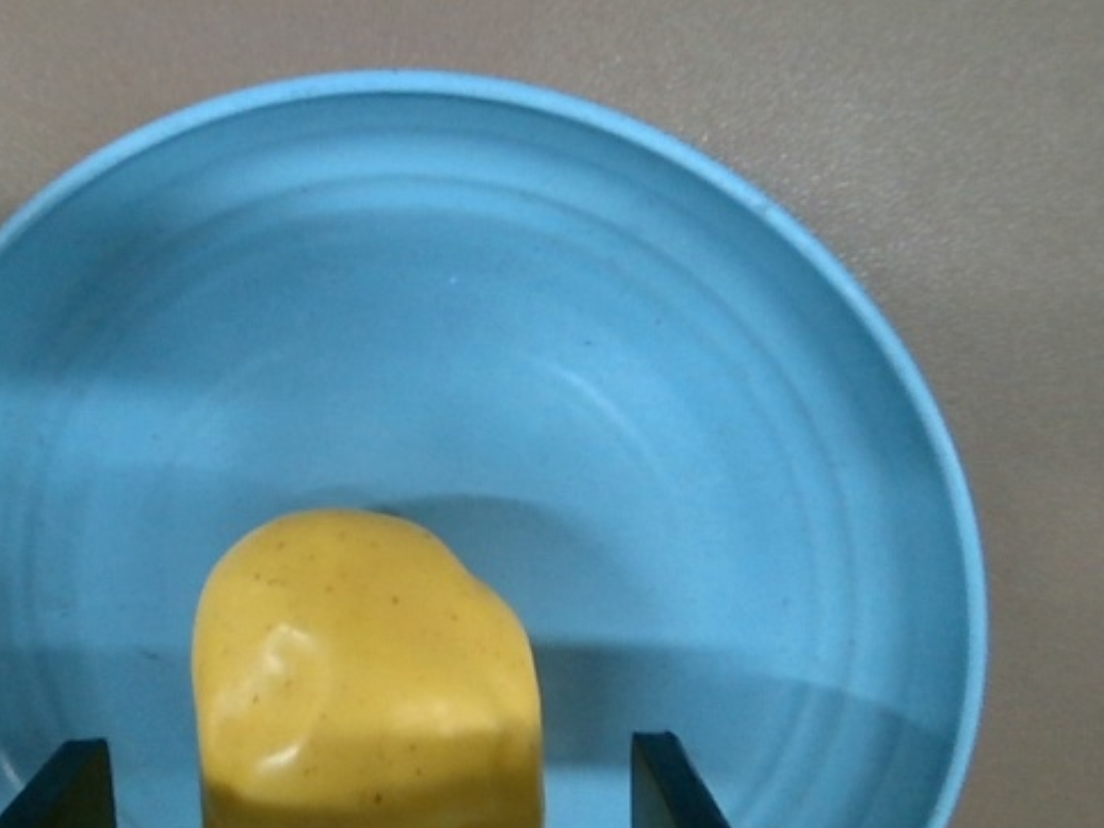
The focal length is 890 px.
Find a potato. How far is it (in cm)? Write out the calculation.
Position in the image: (370, 747)
Edges: (199, 747), (541, 747)
Span in pixels = 541 - 199 = 342 px
Physical span ~ 5.3 cm
Distance from the camera = focal length * physical span / span in pixels = 890 * 5.3 / 342 = 13.8 cm
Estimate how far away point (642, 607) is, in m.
0.165
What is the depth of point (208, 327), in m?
0.161
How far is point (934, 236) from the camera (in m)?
0.152
